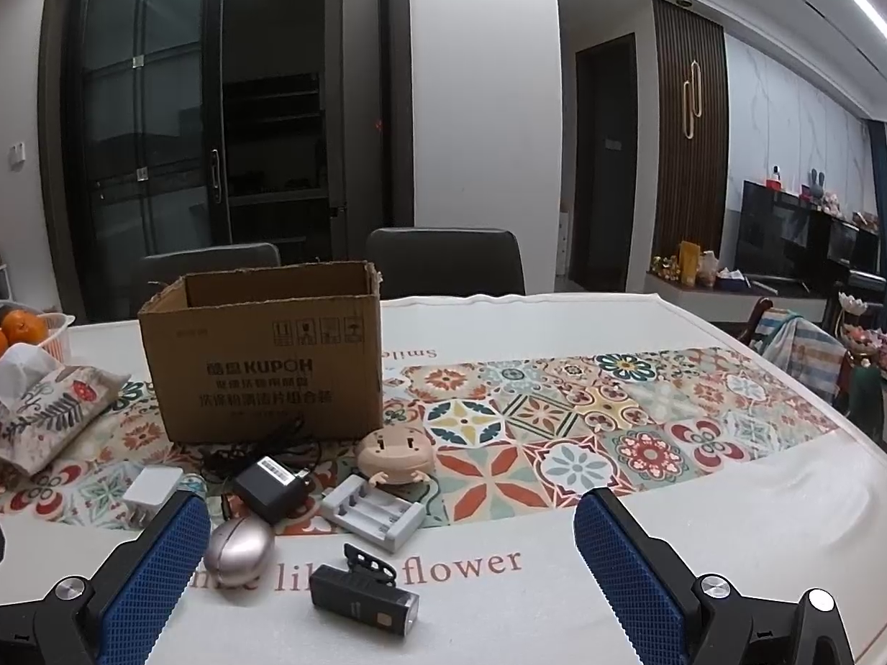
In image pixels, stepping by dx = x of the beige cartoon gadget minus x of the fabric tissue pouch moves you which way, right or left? right
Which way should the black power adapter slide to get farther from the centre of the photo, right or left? left
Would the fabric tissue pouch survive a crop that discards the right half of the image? yes
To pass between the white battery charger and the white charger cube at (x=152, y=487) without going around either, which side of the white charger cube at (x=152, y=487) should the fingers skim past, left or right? right
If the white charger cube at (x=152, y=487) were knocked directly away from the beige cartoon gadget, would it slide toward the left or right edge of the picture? left
